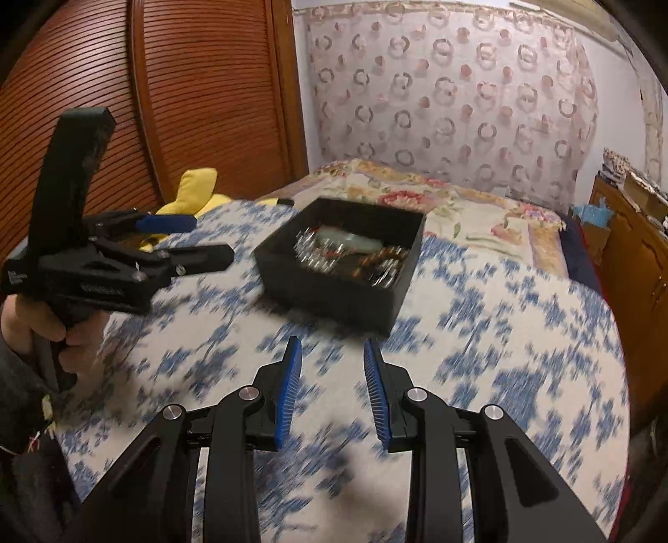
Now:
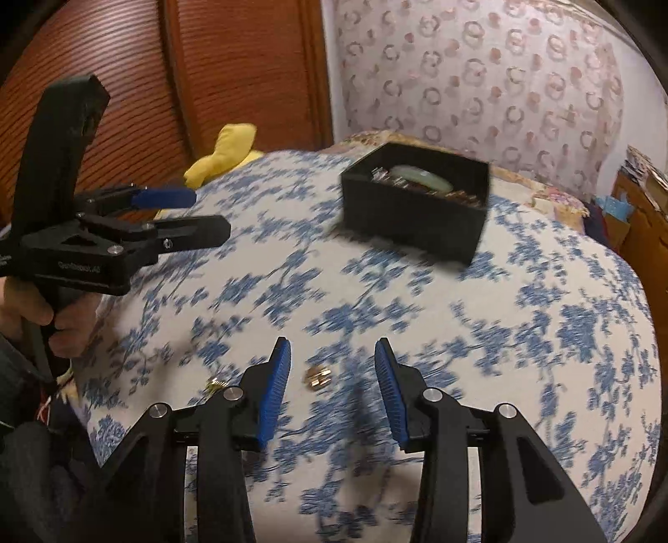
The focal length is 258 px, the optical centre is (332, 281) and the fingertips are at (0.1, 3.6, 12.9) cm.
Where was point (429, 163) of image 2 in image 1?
[360, 218]
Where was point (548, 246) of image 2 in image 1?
[494, 297]
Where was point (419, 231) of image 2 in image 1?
[330, 306]
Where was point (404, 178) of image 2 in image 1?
[330, 241]
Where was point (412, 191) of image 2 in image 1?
[319, 270]
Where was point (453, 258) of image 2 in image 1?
[369, 329]
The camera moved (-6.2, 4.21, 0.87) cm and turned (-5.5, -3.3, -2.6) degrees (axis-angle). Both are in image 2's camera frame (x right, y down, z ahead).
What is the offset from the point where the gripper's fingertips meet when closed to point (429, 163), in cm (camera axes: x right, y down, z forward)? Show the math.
In image 1: (360, 218)
Lens distortion: too large to triangulate
Estimated depth ≈ 26.7 cm
Right of the camera ≈ 11.4 cm
Down from the camera ≈ -14.0 cm
From the fingertips = (right, down, depth) − fingertips = (11.4, -14.0, 26.7) − (0.1, 3.6, 12.9) = (11.3, -17.6, 13.8) cm
Between the fingers? no
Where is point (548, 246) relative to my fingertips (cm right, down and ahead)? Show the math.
In image 1: (494, 297)
Lens distortion: too large to triangulate
Estimated depth ≈ 20.9 cm
Right of the camera ≈ 24.0 cm
Down from the camera ≈ -4.0 cm
From the fingertips = (right, down, depth) − fingertips = (24.0, -4.0, 20.9) − (0.1, 3.6, 12.9) = (23.9, -7.6, 8.0) cm
Between the fingers? no
